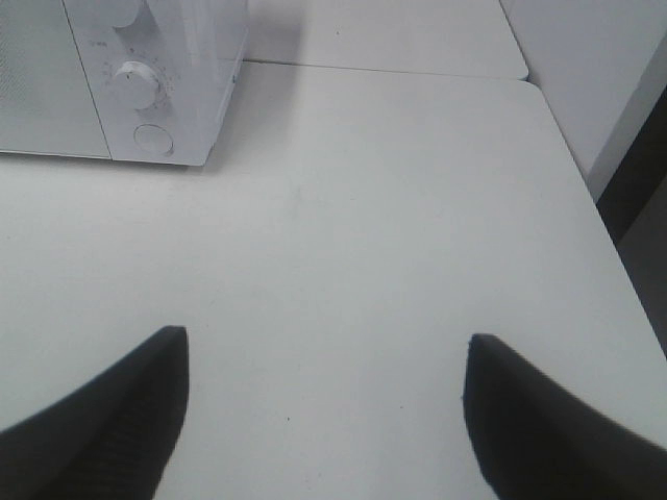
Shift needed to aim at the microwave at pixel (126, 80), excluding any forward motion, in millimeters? 165mm left / 33mm up.
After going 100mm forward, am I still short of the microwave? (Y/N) Y.
